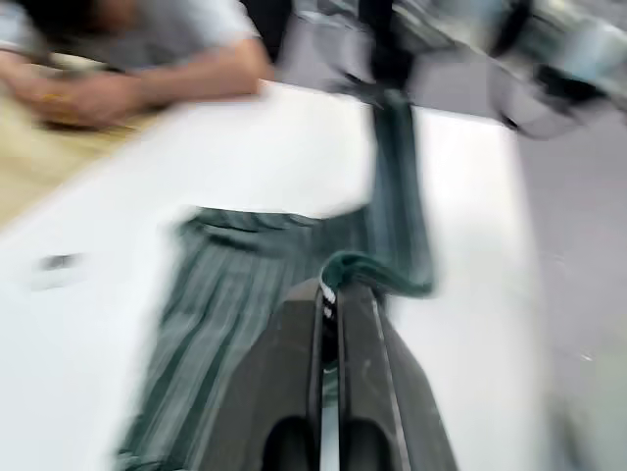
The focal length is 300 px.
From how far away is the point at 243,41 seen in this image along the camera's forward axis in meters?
0.63

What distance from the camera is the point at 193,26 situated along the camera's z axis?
2.004ft

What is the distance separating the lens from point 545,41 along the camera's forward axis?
0.25 m

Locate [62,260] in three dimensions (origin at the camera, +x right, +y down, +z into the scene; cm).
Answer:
(-32.5, 0.4, 37.5)

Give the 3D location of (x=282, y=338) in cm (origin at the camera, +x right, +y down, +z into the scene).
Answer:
(-0.8, 1.8, 6.5)

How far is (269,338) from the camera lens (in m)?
0.07

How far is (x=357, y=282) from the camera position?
0.09 meters

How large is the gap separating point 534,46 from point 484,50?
39 mm

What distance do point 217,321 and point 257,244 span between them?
0.12 metres

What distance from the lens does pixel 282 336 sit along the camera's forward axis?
0.07 meters

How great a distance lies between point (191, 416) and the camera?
0.23 meters

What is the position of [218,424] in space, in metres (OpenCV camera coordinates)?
(-0.018, 0.030, 0.053)

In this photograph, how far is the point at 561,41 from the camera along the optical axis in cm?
24.1

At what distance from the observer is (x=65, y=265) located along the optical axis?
37.0 cm
